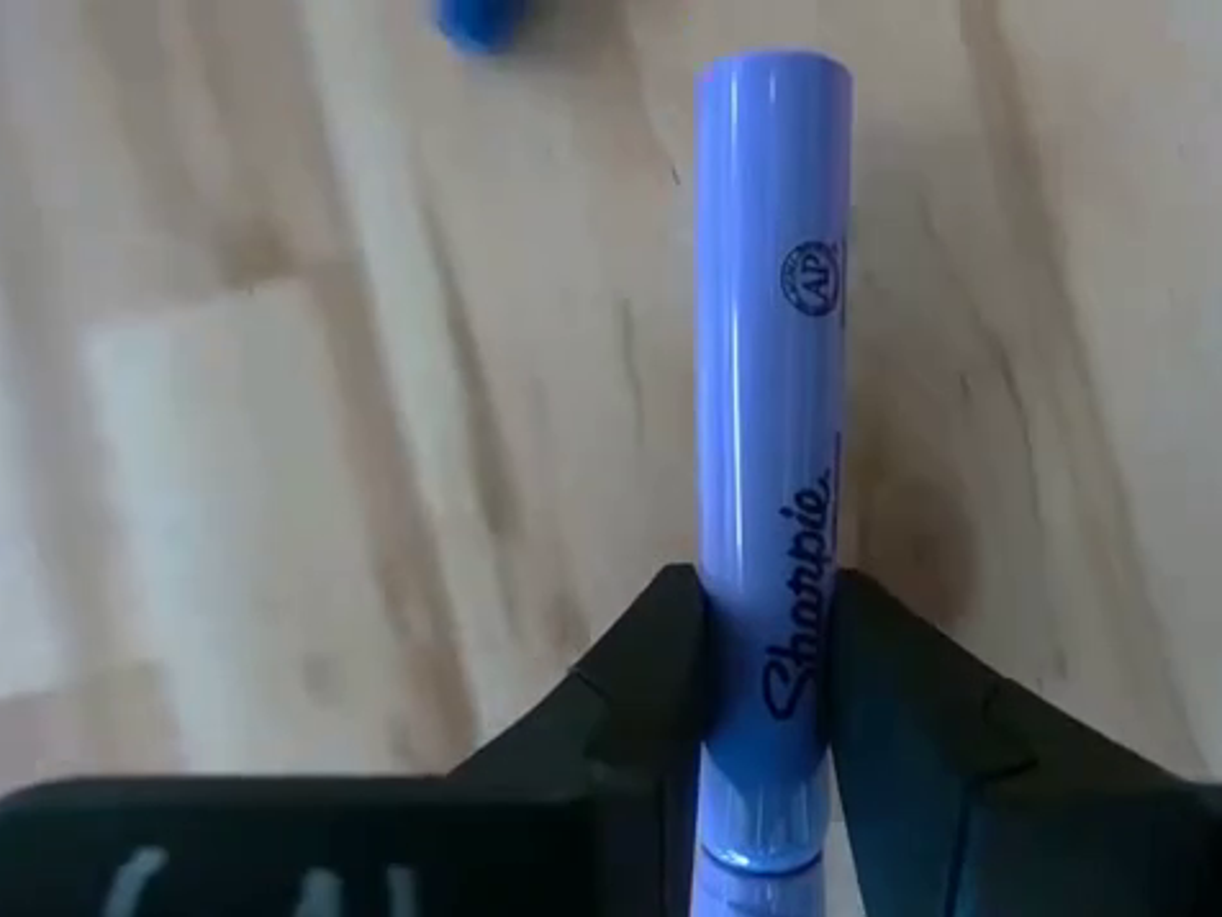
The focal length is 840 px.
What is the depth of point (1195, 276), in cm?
10.7
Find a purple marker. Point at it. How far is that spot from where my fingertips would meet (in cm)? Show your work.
Where the fingertips would meet: pixel (776, 616), depth ≈ 11.0 cm
Purple marker: pixel (776, 93), depth ≈ 8.4 cm
Ahead = object depth - fingertip depth = 8.4 - 11.0 = -2.6 cm
Right of the fingertips ≈ -0.2 cm
Down from the fingertips ≈ -5.7 cm
Distance = √(ahead² + right² + down²) = √((-2.6)² + (-0.2)² + (-5.7)²) = 6.3 cm
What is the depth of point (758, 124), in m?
0.085
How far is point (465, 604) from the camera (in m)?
0.114
